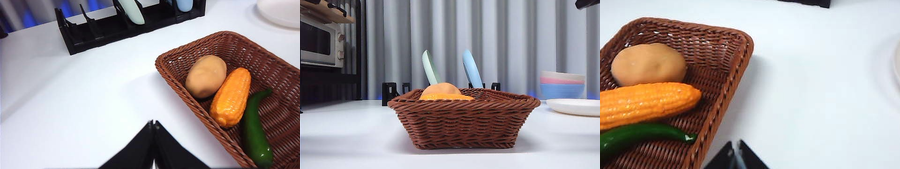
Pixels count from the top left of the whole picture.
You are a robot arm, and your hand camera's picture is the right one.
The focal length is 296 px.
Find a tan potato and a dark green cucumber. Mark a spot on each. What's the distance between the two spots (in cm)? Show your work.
Tan potato: at (648, 63), depth ~ 35.9 cm
Dark green cucumber: at (606, 148), depth ~ 32.2 cm
Gap in the image plane ~ 10.1 cm
Depth gap = 35.9 - 32.2 = 3.7 cm
Distance = sqrt(gap in the image plane**2 + depth gap**2) = sqrt(10.1**2 + 3.7**2) = 10.8 cm
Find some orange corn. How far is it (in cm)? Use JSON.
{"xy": [640, 104], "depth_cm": 34.1}
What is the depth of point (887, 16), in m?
0.505
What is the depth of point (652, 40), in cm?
44.6
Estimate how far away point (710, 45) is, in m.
0.421
